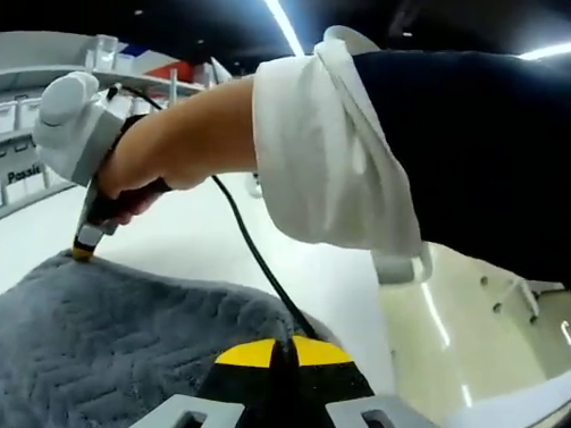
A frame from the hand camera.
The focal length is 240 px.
Input: The surface at (194,249) is less than 0.5 meters from camera, true? (Y/N)
Output: Y
Input: Can you tell how far the surface at (202,332) is from the camera?
Output: 0.136 meters
Input: the surface at (186,353) further than 0.08 meters from cam
(Y/N)
Output: Y
